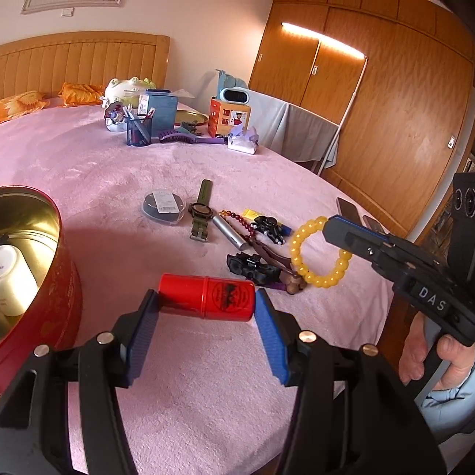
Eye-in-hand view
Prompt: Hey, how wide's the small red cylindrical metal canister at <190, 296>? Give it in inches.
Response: 0.9 in

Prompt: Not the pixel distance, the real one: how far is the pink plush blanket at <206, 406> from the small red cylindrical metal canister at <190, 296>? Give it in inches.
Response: 4.5 in

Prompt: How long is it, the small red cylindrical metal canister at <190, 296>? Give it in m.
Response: 0.052 m

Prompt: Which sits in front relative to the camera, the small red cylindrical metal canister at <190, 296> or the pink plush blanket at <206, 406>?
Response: the small red cylindrical metal canister

